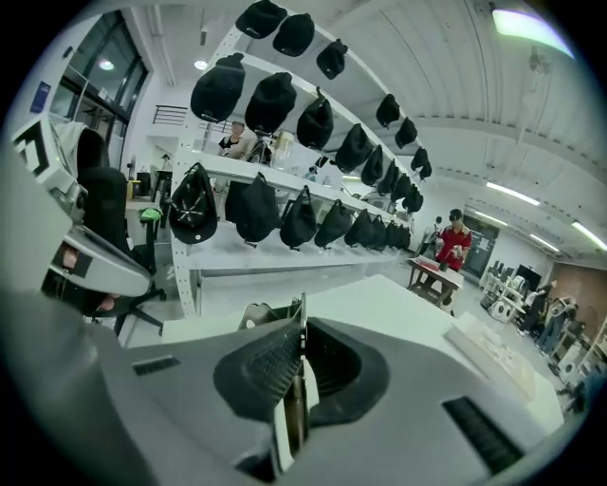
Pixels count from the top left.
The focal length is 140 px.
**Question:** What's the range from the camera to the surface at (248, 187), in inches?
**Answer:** The camera sees the surface at (248, 187) at a depth of 17.1 in.

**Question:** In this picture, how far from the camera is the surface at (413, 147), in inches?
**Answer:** The distance from the camera to the surface at (413, 147) comes out to 44.1 in.

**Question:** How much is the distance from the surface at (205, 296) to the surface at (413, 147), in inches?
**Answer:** A string stretched from the surface at (205, 296) to the surface at (413, 147) would measure 92.5 in.

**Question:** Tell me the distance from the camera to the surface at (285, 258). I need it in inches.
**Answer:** The distance between the lens and the surface at (285, 258) is 27.3 in.

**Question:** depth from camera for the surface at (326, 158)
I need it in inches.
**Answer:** The surface at (326, 158) lies at roughly 49.8 in from the camera.

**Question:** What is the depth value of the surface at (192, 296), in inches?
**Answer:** The camera sees the surface at (192, 296) at a depth of 19.6 in.

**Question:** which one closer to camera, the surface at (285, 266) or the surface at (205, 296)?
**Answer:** Of the surface at (285, 266) and the surface at (205, 296), the lower depth value goes to the surface at (285, 266).

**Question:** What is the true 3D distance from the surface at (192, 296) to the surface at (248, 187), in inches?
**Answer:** In the real scene, the surface at (192, 296) and the surface at (248, 187) are separated by 20.2 in, point to point.

